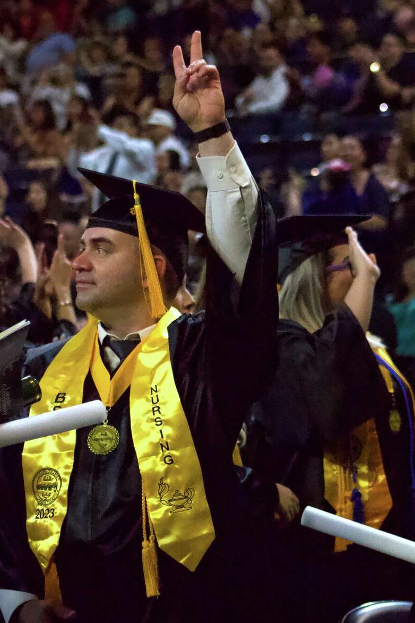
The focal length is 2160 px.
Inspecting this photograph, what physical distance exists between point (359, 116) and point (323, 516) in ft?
41.6

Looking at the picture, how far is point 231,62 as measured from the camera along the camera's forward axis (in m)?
19.7

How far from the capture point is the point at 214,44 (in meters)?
20.7

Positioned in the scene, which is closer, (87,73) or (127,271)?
(127,271)

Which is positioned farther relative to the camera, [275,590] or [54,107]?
[54,107]

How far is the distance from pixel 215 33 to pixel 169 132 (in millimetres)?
4165

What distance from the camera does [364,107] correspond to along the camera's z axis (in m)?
17.3

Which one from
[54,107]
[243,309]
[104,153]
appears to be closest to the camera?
[243,309]

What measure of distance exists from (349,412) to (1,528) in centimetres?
167

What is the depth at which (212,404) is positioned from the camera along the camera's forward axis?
494cm

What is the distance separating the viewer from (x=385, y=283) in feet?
34.2

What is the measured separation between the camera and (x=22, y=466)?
16.8ft

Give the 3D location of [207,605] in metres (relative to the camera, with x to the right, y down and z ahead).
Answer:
(0.00, 0.67, 4.94)

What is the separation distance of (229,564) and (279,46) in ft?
49.7

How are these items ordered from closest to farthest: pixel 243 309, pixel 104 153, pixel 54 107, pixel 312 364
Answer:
pixel 243 309
pixel 312 364
pixel 104 153
pixel 54 107

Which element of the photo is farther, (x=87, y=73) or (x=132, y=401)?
(x=87, y=73)

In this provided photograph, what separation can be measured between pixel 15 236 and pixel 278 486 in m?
2.73

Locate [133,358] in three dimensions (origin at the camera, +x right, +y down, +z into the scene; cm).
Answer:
(-18, 11, 520)

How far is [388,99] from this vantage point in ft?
56.0

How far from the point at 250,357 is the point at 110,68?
16.1m

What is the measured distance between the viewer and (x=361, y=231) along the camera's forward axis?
10453 mm

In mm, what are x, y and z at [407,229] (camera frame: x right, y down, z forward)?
(1018, -419, 11020)

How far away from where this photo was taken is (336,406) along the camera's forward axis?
648 cm
